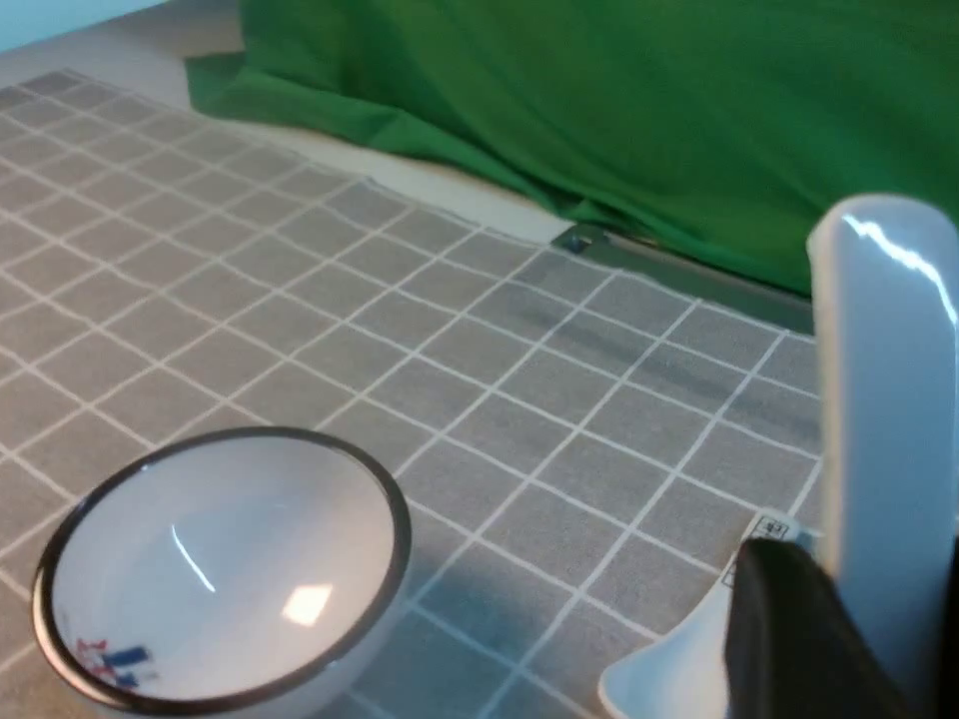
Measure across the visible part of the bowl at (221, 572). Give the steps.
Real size: about 11.2 cm
Edges: (38, 568), (404, 576)
Size in pixels = sqrt((404 - 38)^2 + (576 - 568)^2) = 366 px
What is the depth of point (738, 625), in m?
0.102
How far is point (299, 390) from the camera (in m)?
0.424
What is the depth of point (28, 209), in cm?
55.3
